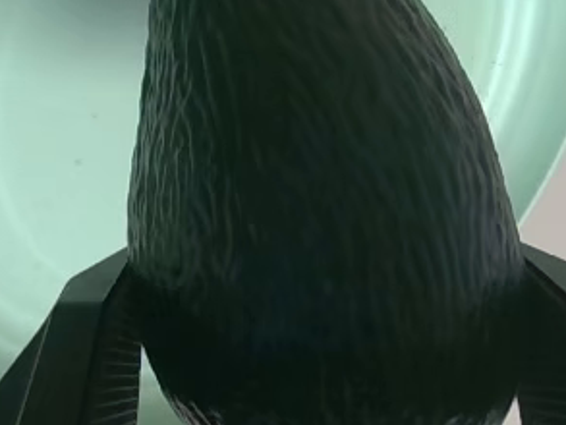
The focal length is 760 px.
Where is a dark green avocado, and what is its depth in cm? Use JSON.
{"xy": [325, 248], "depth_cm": 9.3}
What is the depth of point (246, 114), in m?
0.095
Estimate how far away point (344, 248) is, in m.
0.092
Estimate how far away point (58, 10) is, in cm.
14.8
